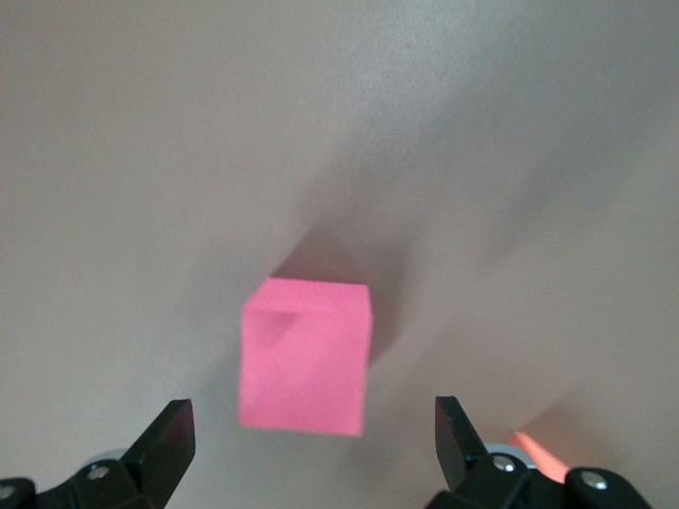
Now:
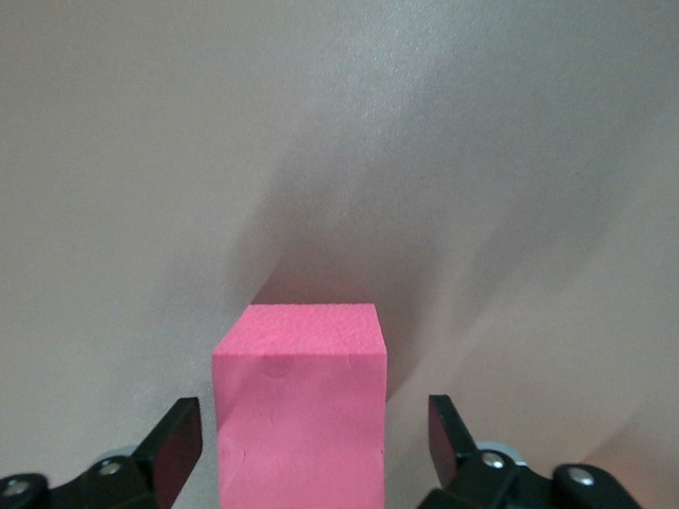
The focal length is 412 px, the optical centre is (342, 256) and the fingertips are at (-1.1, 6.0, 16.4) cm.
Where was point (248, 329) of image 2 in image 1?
[268, 295]
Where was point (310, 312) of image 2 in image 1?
[316, 287]
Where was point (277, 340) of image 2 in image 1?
[290, 304]
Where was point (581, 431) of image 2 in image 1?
[527, 400]
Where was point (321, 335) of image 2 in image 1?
[324, 303]
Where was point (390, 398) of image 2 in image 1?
[374, 362]
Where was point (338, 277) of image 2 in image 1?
[341, 261]
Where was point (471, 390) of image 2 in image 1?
[438, 362]
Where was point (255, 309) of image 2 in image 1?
[273, 281]
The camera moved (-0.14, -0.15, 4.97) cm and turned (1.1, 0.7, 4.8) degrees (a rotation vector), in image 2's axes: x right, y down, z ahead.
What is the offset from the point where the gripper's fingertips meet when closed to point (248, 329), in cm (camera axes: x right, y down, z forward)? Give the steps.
Same point in image 1: (268, 295)
Lens distortion: small
With the camera's turn undone = (268, 295) rotated by (-1.1, -0.7, -4.8) degrees = (267, 309)
Parallax in y = 309 - 329 = -20 px
Pixels from centre = 309 - 256 = 53 px
Depth = (focal length * move down - pixels from centre * move ahead) / parallax = (412 * (-0.15) - 53 * 4.97) / (-20) = (-61.8 - 263.41) / (-20) = -325.21 / (-20) = 16.3 cm
Right of the camera = (x - centre x) * depth / focal length = (248 - 342) * 16.3 / 412 = -3.7 cm
Down from the camera = (y - centre y) * depth / focal length = (329 - 256) * 16.3 / 412 = 2.9 cm
Offset = (right, down, depth) - fingertips = (-3.7, 2.9, 16.3) - (-1.1, 6.0, 16.4) = (-2.6, -3.1, -0.1) cm
Between the fingers? no
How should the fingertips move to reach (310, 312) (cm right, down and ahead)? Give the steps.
Same point in image 1: (316, 287)
Lens distortion: small, but there's too little parallax to triangulate reliably
Depth: about 17.8 cm
Right of the camera = (x - centre x) * depth / focal length = (310 - 342) * 17.8 / 412 = -1.4 cm
Down from the camera = (y - centre y) * depth / focal length = (312 - 256) * 17.8 / 412 = 2.4 cm
Offset = (right, down, depth) - fingertips = (-1.4, 2.4, 17.8) - (-1.1, 6.0, 16.4) = (-0.3, -3.6, 1.4) cm
Between the fingers? no
